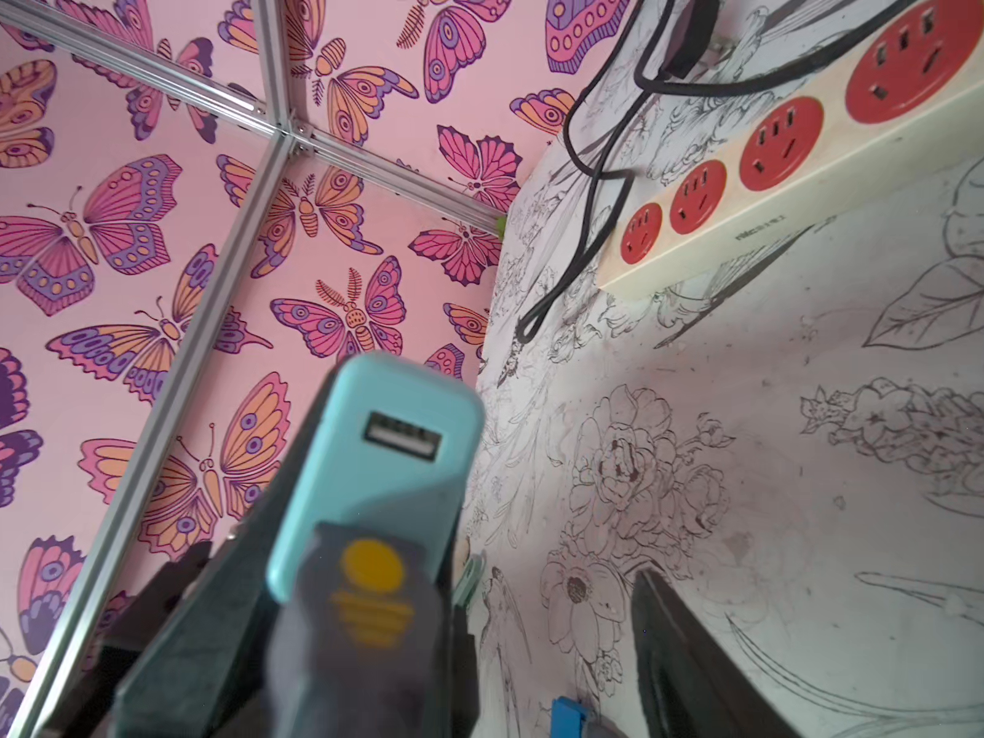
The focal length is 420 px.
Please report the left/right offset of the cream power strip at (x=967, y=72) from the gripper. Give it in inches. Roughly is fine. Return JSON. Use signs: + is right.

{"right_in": 5}

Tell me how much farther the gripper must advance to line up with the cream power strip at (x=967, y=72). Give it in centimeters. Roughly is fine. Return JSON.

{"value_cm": 8}

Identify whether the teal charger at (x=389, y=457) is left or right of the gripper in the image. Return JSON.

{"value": "left"}

